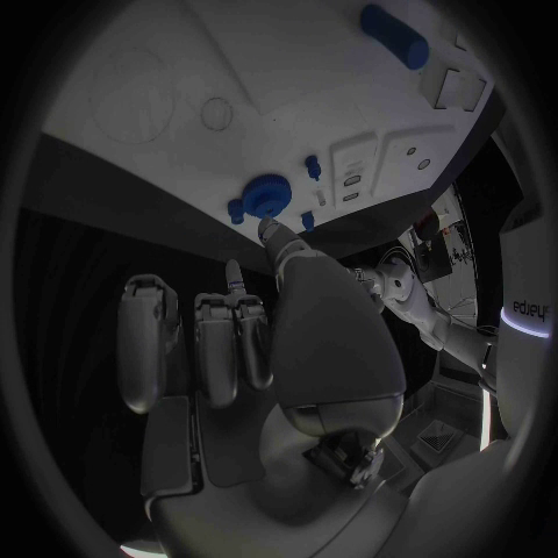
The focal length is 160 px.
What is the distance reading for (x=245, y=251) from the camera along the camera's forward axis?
14.26 inches

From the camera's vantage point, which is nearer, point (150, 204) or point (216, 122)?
point (216, 122)

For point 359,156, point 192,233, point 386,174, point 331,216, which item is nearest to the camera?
point 359,156

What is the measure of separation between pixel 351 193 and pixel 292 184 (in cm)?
9.5

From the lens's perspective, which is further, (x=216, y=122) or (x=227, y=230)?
(x=227, y=230)

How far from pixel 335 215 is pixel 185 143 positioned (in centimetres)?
26.6

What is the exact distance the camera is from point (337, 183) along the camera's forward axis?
0.584 ft

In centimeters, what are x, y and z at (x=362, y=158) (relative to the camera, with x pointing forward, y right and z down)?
(14.0, 9.9, -10.9)

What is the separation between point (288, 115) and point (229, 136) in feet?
0.163

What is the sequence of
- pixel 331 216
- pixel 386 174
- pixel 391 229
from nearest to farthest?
pixel 386 174
pixel 331 216
pixel 391 229

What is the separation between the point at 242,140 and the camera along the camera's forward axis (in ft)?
0.364

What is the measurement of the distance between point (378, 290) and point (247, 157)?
377mm

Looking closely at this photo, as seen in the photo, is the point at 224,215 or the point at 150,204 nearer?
the point at 150,204

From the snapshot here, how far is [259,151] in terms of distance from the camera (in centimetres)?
12.7

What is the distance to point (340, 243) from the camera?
0.463 meters

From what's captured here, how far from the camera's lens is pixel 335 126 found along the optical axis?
0.110 metres

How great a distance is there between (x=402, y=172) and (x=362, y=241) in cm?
34.6

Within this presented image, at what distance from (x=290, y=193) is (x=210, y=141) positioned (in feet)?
0.330

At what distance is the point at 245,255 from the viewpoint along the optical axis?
387 mm

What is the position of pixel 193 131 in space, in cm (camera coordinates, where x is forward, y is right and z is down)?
(9.0, -6.2, -9.0)

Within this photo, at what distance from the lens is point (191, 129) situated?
3.44 inches

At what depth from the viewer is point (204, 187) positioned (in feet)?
0.482

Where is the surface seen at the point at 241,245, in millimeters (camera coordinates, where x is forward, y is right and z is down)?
(328, -72, -56)
